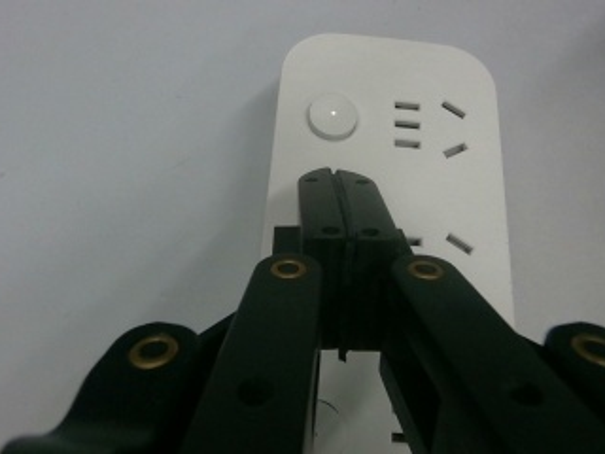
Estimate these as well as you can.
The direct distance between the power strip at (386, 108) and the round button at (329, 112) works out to 2 centimetres.
